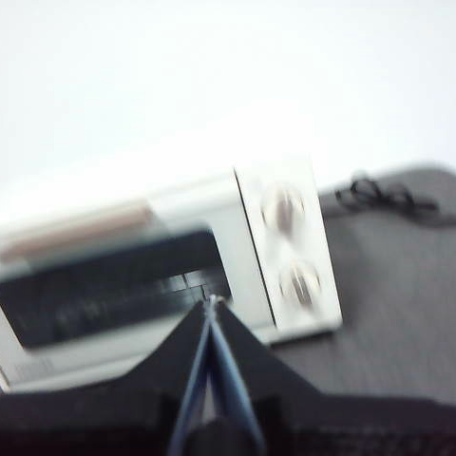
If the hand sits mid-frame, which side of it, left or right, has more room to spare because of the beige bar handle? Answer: right
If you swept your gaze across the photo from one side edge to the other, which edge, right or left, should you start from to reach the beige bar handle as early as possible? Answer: left
